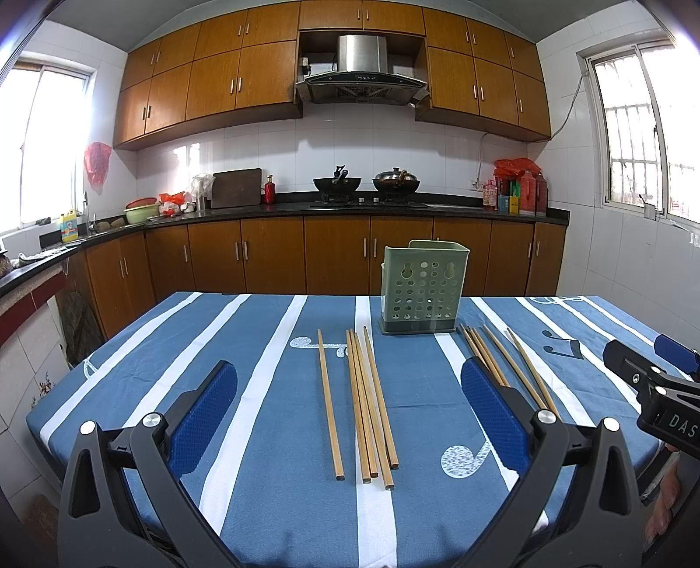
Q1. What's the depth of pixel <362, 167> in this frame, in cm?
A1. About 192.8 centimetres from the camera.

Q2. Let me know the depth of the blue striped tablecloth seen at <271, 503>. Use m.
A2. Somewhere near 0.156 metres.

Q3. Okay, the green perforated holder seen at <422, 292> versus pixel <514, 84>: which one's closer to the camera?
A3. Should be the green perforated holder seen at <422, 292>.

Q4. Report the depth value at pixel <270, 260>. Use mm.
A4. The depth is 1546 millimetres.

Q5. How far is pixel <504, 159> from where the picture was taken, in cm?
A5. The depth is 191.5 centimetres.

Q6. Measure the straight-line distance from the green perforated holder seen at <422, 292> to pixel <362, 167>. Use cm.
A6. Around 176.7 centimetres.

